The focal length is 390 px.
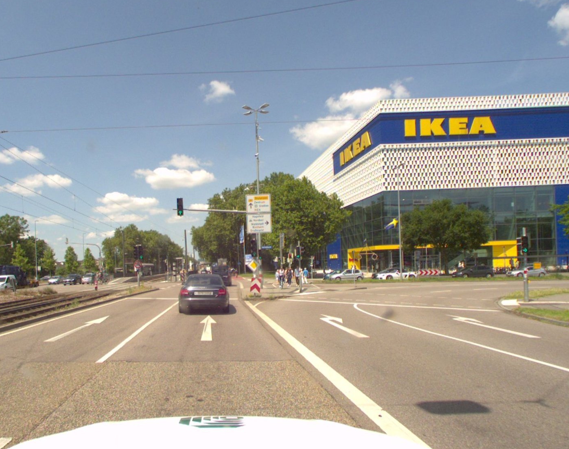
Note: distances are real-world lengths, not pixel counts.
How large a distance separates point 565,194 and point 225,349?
9446cm

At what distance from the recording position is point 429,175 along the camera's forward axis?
81.4 metres

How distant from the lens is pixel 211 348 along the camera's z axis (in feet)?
23.8

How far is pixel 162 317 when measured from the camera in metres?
12.1

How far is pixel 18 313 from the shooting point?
15192 millimetres

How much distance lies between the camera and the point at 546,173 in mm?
85844

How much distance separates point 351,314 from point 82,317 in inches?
358

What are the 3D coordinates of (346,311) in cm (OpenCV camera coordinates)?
(216, 318, 1501)

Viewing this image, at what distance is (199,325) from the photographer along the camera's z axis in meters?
10.4

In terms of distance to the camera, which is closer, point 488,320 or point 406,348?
point 406,348

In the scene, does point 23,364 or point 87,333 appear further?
point 87,333

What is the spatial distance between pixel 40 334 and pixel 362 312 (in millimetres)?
10480

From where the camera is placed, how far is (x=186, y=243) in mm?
71452

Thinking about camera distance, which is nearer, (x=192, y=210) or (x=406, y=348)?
(x=406, y=348)

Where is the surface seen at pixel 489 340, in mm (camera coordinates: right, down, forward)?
(4167, 2442, 9107)

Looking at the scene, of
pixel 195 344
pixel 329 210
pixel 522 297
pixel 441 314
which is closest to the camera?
pixel 195 344

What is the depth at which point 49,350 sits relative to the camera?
6679 millimetres

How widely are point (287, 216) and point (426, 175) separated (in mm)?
30097

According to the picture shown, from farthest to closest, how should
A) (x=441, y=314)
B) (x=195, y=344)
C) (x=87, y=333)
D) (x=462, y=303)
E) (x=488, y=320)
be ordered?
(x=462, y=303) > (x=441, y=314) > (x=488, y=320) > (x=87, y=333) > (x=195, y=344)

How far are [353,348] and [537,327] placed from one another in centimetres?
636

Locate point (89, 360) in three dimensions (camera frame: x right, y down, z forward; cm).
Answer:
(-327, 224, 597)

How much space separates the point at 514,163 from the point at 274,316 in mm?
84074

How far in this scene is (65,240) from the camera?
4989 cm
